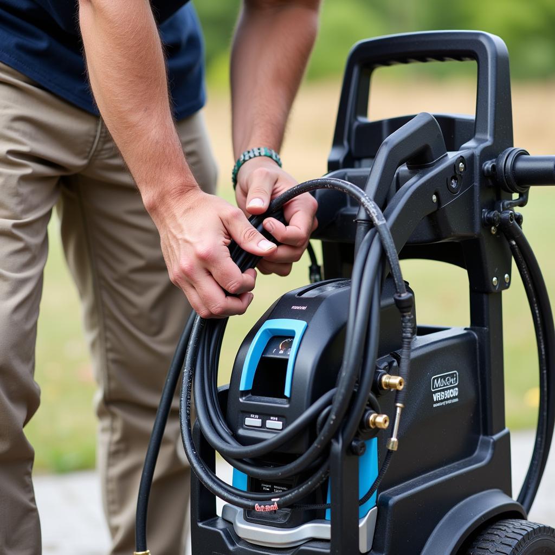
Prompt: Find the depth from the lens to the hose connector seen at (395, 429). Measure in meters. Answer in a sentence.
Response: From where the picture was taken, the hose connector seen at (395, 429) is about 1.53 m away.

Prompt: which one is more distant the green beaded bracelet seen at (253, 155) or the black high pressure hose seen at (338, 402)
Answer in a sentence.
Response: Between the green beaded bracelet seen at (253, 155) and the black high pressure hose seen at (338, 402), the object deeper in the scene is the green beaded bracelet.

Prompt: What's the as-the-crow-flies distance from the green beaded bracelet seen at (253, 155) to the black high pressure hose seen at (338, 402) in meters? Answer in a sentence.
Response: The real-world distance between the green beaded bracelet seen at (253, 155) and the black high pressure hose seen at (338, 402) is approximately 0.58 m.

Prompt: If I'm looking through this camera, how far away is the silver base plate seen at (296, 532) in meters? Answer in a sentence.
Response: In camera coordinates, the silver base plate seen at (296, 532) has a depth of 1.58 m.

